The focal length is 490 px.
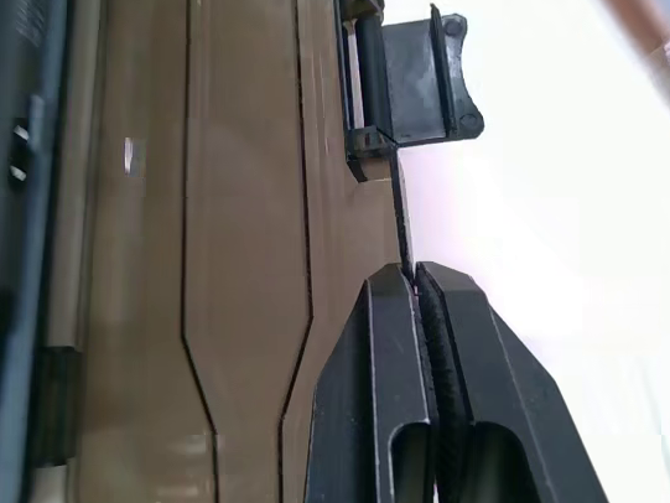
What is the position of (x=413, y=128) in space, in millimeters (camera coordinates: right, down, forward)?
(19, -29, 116)

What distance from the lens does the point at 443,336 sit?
0.228 feet

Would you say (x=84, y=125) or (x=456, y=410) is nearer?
(x=456, y=410)

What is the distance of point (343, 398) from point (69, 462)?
104mm

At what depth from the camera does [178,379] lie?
14.0cm

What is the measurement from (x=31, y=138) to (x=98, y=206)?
1.02 inches

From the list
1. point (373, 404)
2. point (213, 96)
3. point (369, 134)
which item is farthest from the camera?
point (213, 96)

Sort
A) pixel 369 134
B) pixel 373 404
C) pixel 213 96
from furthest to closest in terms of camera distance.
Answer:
pixel 213 96, pixel 369 134, pixel 373 404

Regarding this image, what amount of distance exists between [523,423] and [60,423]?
0.121 metres

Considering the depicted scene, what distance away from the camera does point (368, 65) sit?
0.120m

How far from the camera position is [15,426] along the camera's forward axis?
4.74 inches

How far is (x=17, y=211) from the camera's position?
5.20 inches

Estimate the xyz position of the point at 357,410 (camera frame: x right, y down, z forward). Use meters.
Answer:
(0.003, 0.020, 0.062)

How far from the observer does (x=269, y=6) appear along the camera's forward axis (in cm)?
17.3

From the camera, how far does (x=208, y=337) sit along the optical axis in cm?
14.3

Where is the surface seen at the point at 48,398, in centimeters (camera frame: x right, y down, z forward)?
(-7.6, 3.9, 12.8)

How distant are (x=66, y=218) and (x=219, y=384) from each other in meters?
0.067

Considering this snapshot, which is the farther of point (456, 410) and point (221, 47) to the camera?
point (221, 47)

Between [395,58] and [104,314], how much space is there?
10.8 cm

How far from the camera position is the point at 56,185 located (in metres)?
0.145

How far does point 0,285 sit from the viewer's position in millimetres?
122

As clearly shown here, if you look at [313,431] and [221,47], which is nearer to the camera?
[313,431]

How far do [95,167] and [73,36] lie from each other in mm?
47
